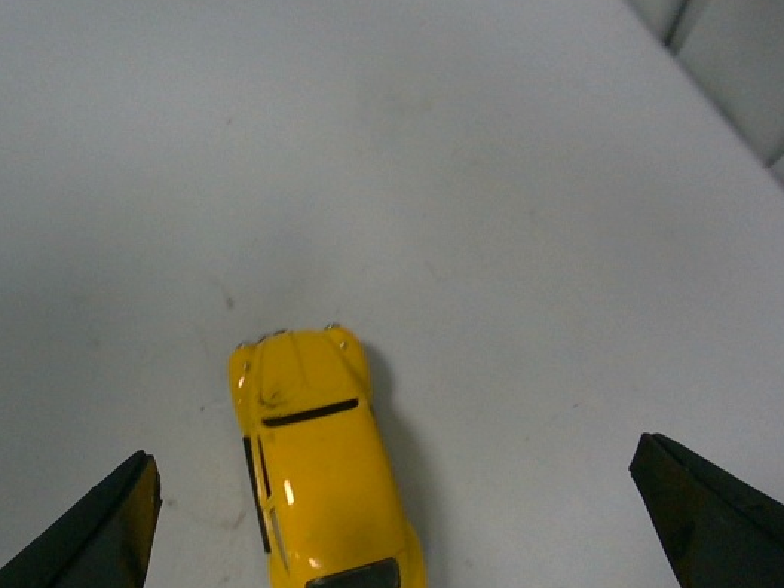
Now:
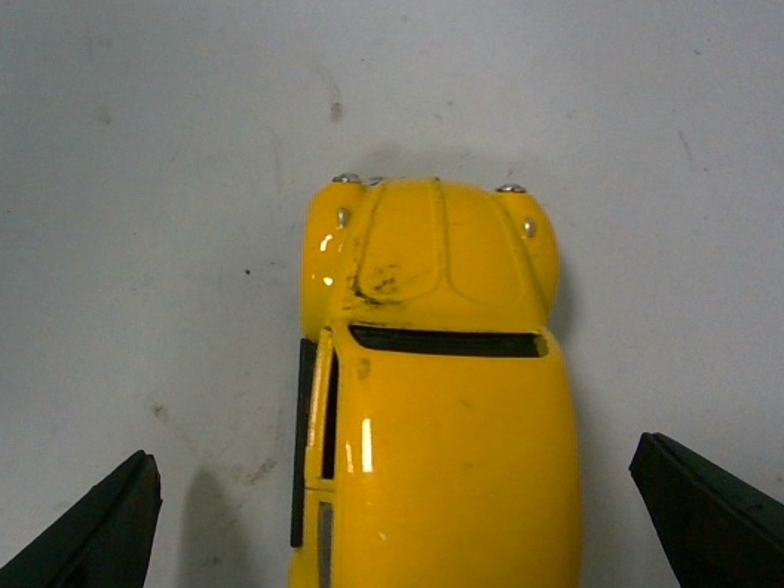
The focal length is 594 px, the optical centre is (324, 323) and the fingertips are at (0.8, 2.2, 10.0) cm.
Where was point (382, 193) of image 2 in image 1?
[264, 347]
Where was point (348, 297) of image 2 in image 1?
[258, 407]
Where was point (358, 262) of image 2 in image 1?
[259, 387]
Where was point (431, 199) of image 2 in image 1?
[289, 344]
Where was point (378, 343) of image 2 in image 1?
[277, 424]
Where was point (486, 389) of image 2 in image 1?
[330, 430]
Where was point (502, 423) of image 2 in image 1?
[342, 445]
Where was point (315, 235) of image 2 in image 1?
[234, 379]
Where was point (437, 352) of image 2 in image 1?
[305, 419]
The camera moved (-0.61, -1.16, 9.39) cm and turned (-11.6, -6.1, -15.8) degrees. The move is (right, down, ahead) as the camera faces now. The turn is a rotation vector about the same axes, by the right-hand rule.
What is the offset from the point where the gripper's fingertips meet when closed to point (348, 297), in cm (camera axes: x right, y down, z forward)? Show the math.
In image 1: (258, 407)
Lens distortion: small
Without the rotation = (258, 407) rotated by (11.6, 6.1, 15.8) degrees = (317, 275)
Parallax in x = 317 − 348 = -31 px
Pixels from centre = 317 − 324 = -7 px
Depth = (focal length × move right − pixels from centre × move ahead) / parallax = (594 × (-0.61) − (-7) × 9.39) / (-31) = (-362.34 − (-65.73)) / (-31) = -296.61 / (-31) = 9.6 cm
Right of the camera = (x − centre x) × depth / focal length = (348 − 324) × 9.6 / 594 = 0.4 cm
Down from the camera = (y − centre y) × depth / focal length = (297 − 323) × 9.6 / 594 = -0.4 cm
From the fingertips = (right, down, depth) − fingertips = (0.4, -0.4, 9.6) − (0.8, 2.2, 10.0) = (-0.4, -2.6, -0.4) cm
Is that point where the fingertips would close? no
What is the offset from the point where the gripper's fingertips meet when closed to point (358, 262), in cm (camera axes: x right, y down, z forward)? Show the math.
In image 1: (259, 387)
Lens distortion: small
Without the rotation = (259, 387) rotated by (11.6, 6.1, 15.8) degrees = (324, 256)
Parallax in x = 324 − 358 = -34 px
Pixels from centre = 324 − 324 = 0 px
Depth = (focal length × move right − pixels from centre × move ahead) / parallax = (594 × (-0.61) − 0 × 9.39) / (-34) = (-362.34 − 0) / (-34) = -362.34 / (-34) = 10.7 cm
Right of the camera = (x − centre x) × depth / focal length = (358 − 324) × 10.7 / 594 = 0.6 cm
Down from the camera = (y − centre y) × depth / focal length = (262 − 323) × 10.7 / 594 = -1.1 cm
From the fingertips = (right, down, depth) − fingertips = (0.6, -1.1, 10.7) − (0.8, 2.2, 10.0) = (-0.2, -3.3, 0.7) cm
Is that point where the fingertips would close? no
